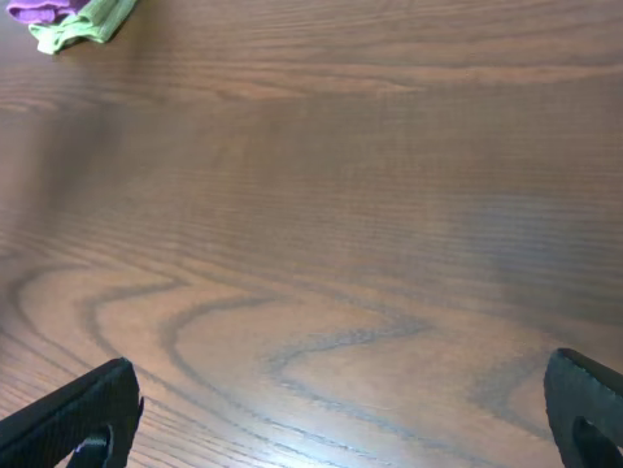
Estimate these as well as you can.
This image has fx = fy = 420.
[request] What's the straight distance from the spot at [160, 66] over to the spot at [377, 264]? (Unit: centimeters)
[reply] 35.3 cm
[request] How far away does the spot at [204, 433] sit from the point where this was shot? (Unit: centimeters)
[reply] 29.1 cm
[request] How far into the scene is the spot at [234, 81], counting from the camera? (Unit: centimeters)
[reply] 41.7 cm
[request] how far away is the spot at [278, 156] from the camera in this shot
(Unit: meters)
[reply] 0.357 m
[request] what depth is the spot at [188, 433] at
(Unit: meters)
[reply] 0.296 m
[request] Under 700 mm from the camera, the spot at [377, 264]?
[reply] yes
